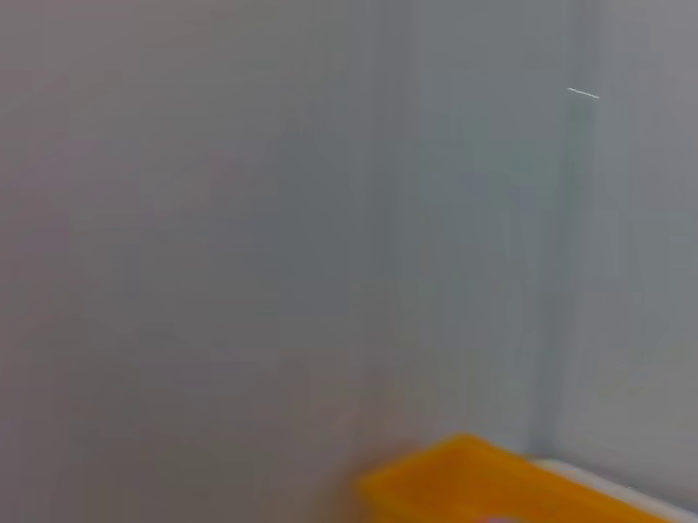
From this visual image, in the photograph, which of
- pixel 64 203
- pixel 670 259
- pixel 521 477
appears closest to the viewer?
pixel 64 203

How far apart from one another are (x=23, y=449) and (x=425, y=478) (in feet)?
0.946

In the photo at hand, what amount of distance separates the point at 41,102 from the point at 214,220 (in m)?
0.103

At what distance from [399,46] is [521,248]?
0.309 meters

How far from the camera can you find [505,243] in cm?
64.4

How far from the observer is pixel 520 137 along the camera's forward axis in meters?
0.633

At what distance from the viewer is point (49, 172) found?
0.877ft

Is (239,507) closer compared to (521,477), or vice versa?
(239,507)

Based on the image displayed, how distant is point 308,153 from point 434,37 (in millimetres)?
157

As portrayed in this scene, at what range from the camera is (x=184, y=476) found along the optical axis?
353 mm

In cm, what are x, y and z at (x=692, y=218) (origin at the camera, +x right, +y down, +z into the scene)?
(37.0, -4.9, 71.0)

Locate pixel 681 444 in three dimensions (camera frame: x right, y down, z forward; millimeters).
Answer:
(373, 198, 739)

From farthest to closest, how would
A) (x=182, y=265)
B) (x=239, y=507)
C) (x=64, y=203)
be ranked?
(x=239, y=507), (x=182, y=265), (x=64, y=203)

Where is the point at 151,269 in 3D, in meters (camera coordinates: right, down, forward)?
(-0.090, 0.002, 0.313)

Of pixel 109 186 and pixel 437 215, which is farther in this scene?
pixel 437 215

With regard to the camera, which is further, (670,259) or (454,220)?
(670,259)

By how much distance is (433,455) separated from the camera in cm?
49.6

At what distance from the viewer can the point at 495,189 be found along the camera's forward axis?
1.989 ft

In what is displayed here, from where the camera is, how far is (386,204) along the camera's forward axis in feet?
1.519

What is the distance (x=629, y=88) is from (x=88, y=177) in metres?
0.629

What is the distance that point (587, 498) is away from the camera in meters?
0.469

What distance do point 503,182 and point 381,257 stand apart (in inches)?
8.07

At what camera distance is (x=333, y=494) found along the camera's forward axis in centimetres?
47.0
